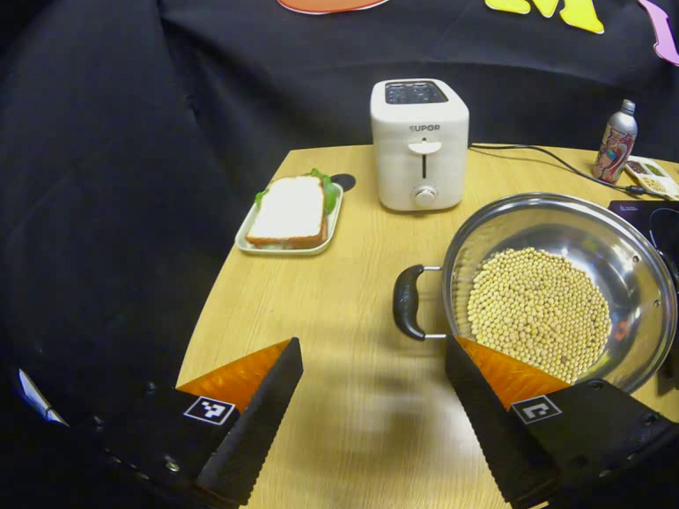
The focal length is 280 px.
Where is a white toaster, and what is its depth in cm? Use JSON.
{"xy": [421, 114], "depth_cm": 29.8}
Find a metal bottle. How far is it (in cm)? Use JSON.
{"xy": [613, 158], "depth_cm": 37.5}
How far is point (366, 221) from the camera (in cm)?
38.8
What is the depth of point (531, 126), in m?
0.589
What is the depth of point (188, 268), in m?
0.525
